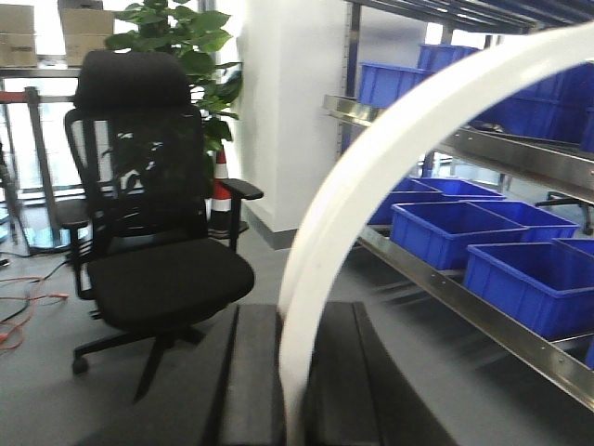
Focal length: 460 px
[INFO] estimated 3D distance, pixel <126, 36> to the white arc strip at <371, 159>: 250 centimetres
[INFO] measured depth of the white arc strip at <371, 159>: 8 centimetres
[INFO] viewer distance to pixel <94, 39>: 232 centimetres
[INFO] pixel <126, 36> observed depth: 230 centimetres
[INFO] Euclidean distance pixel <94, 39> to pixel <225, 249>: 139 centimetres
[INFO] pixel <393, 249> observed depth: 189 centimetres
